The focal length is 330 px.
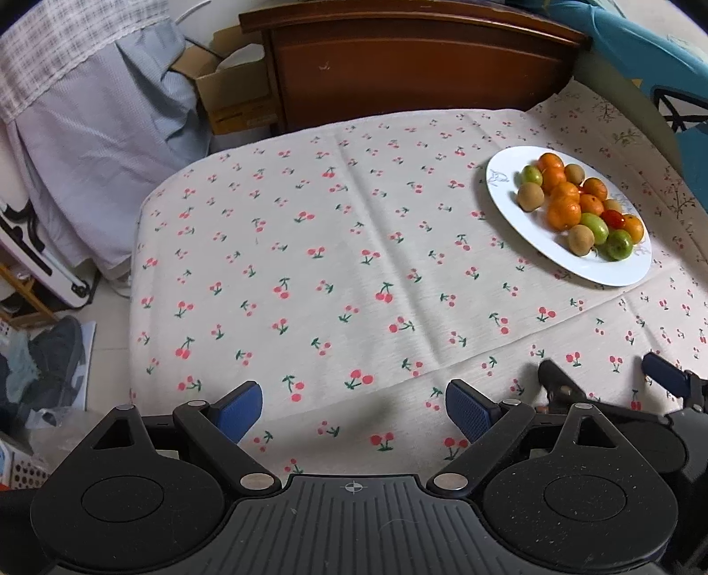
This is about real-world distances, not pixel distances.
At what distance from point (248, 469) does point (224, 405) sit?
0.156ft

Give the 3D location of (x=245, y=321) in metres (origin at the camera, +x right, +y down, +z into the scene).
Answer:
(-0.080, 0.012, 0.234)

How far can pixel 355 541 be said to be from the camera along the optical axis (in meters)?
0.045

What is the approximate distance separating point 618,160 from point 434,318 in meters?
0.366

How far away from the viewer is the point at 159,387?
0.205 meters

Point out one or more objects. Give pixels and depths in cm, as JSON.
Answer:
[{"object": "cardboard box", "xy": [230, 93], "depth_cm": 45.5}, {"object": "cherry-print cloth", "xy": [310, 265], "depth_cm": 25.9}, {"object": "floor", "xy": [110, 324], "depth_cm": 62.8}]

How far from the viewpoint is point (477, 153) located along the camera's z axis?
339 mm

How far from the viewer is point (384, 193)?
29.8 cm

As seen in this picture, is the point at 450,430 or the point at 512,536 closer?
the point at 512,536

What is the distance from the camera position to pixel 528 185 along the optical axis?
26.8cm

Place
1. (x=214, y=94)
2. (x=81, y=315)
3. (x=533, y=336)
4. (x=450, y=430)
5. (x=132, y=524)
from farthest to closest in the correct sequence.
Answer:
(x=81, y=315) > (x=214, y=94) > (x=533, y=336) > (x=450, y=430) > (x=132, y=524)

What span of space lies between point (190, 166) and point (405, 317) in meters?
0.311

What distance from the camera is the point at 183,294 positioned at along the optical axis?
0.812 feet

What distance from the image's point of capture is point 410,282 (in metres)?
0.246

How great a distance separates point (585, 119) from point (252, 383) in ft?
1.693

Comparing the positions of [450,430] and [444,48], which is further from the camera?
[444,48]

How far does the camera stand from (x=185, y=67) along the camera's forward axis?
1.400ft

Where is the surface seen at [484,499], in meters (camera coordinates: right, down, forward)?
(0.025, 0.038, 0.053)
